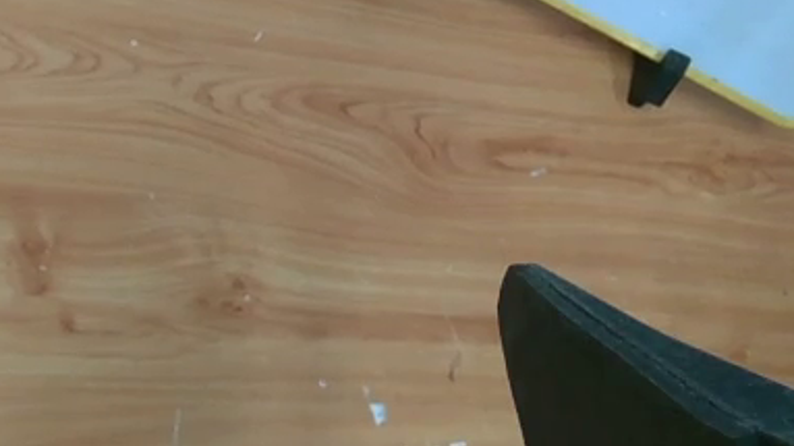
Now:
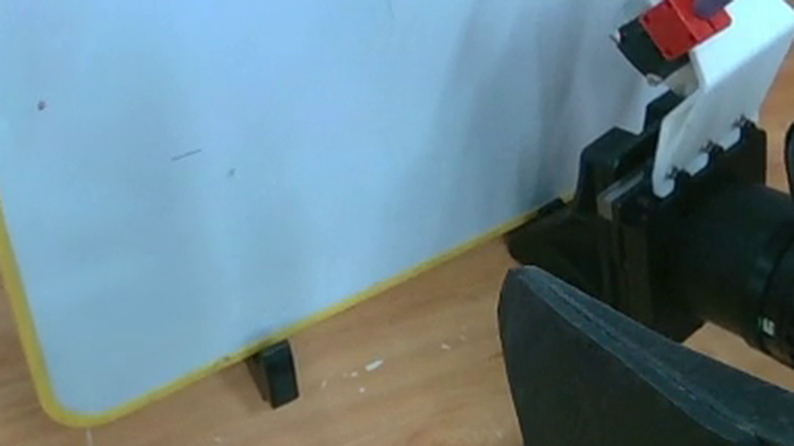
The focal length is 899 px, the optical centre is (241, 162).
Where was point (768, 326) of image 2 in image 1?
out of view
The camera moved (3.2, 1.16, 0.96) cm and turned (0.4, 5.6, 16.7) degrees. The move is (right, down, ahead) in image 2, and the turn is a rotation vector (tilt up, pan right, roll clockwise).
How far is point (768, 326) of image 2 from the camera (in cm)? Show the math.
Same point in image 1: out of view, so can't triangulate
Depth ≈ 31.1 cm
